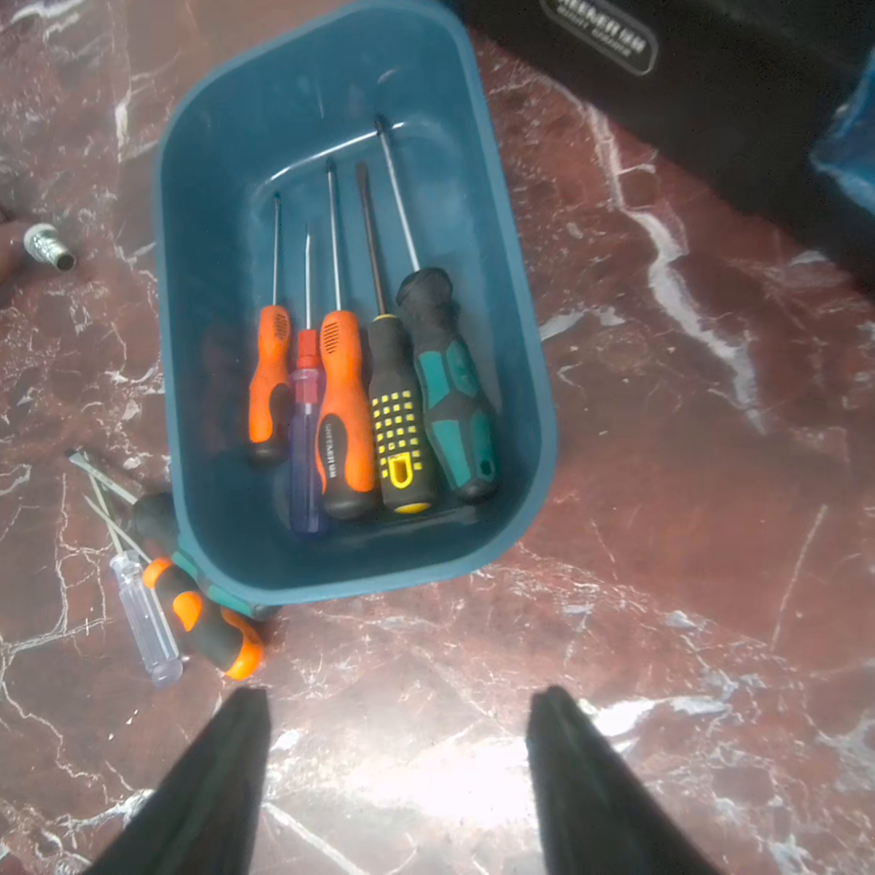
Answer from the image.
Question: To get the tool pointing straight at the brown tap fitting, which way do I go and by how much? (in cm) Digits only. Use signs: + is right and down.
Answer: -28.3, -4.7

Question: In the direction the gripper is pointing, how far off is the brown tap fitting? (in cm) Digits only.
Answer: 30.3

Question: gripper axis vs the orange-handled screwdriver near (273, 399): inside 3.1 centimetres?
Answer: no

